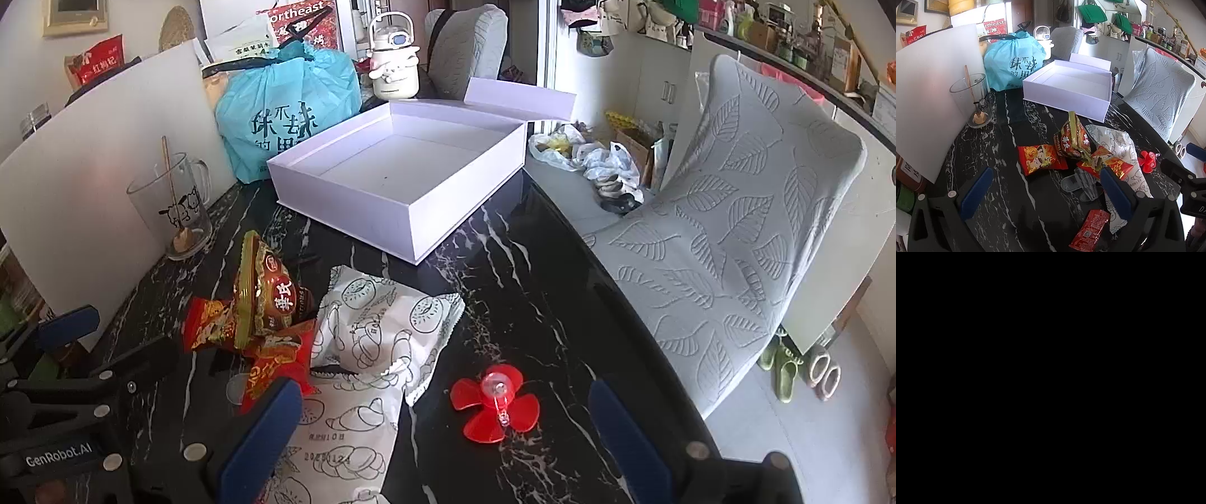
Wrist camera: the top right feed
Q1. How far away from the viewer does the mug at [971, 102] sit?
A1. approximately 21.9 cm

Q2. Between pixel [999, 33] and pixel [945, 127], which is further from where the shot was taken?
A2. pixel [999, 33]

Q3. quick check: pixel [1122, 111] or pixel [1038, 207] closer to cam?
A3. pixel [1038, 207]

